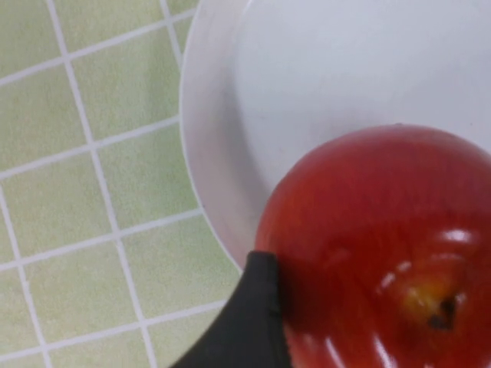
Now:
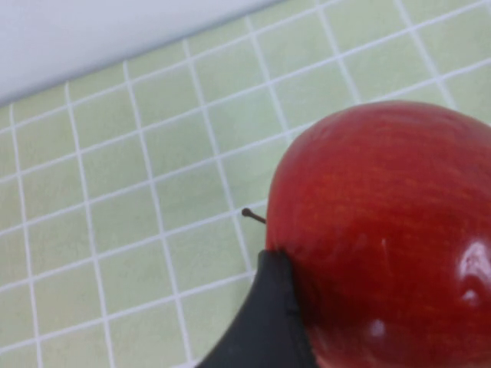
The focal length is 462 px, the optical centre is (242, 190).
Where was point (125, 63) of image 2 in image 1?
out of view
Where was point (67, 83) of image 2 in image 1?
out of view
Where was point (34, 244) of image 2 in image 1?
out of view
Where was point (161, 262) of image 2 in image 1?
[41, 15]
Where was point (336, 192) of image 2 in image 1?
moved
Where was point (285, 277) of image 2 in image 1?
on the gripper
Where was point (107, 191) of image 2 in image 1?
out of view
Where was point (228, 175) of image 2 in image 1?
out of view
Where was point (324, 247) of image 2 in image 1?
moved
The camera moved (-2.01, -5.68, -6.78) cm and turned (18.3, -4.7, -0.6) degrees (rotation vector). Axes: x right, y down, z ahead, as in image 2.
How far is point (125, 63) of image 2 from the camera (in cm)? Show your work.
Match in image 1: out of view, so can't triangulate
Depth by eye ≈ 37.0 cm
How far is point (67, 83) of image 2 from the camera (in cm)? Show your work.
Match in image 1: out of view, so can't triangulate
Depth by eye ≈ 38.0 cm
